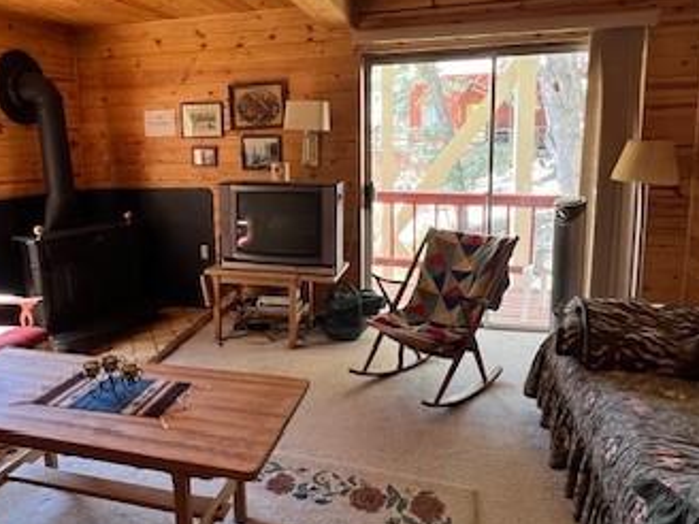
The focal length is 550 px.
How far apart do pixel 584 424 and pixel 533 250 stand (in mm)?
3100

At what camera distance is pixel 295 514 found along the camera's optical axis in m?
2.21

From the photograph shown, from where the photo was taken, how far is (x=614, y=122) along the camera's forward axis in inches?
148

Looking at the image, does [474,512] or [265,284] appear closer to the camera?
[474,512]

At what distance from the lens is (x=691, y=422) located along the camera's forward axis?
6.68 feet

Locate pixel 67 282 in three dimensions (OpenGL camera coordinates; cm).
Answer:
(-201, -14, -371)

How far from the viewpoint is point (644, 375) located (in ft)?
7.87

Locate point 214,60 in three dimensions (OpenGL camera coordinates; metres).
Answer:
(-1.10, 1.62, -4.21)

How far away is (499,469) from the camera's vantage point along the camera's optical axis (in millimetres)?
2579

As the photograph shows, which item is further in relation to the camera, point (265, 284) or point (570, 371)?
point (265, 284)

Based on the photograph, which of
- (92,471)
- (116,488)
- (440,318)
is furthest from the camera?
(440,318)

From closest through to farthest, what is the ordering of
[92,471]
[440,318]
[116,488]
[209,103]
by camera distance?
[116,488]
[92,471]
[440,318]
[209,103]

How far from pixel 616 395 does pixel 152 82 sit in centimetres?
391

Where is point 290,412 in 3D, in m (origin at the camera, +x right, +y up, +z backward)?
(-0.21, -0.50, -1.90)

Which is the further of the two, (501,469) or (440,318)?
(440,318)

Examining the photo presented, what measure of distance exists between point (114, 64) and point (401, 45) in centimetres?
239

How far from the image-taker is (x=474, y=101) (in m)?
4.64

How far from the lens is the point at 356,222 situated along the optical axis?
4.34 meters

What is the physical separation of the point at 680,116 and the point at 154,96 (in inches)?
149

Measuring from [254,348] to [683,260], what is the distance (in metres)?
2.91

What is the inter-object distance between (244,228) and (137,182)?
4.06 ft

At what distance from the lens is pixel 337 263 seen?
3978mm

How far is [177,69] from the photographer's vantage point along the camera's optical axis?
428 centimetres
